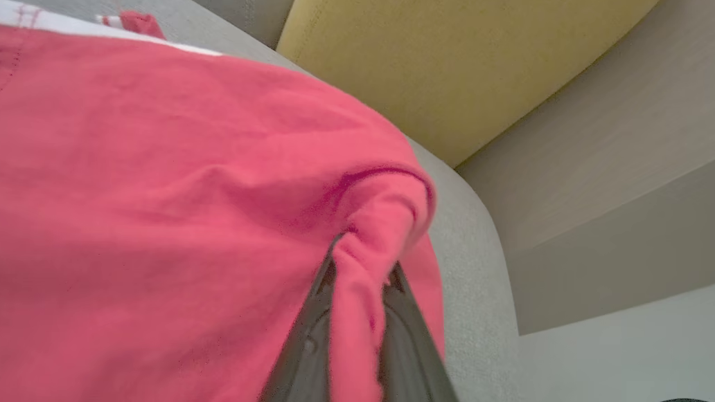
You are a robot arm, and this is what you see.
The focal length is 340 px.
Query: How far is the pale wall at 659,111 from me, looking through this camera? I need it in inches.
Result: It's roughly 12.6 in from the lens.
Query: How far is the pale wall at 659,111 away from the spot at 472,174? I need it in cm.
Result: The distance is about 22.9 cm.
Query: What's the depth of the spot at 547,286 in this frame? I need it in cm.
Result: Depth: 42.0 cm.
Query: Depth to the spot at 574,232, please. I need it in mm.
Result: 350 mm or so.
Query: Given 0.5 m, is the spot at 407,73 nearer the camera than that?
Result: yes
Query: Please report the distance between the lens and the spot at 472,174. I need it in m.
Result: About 0.512 m.
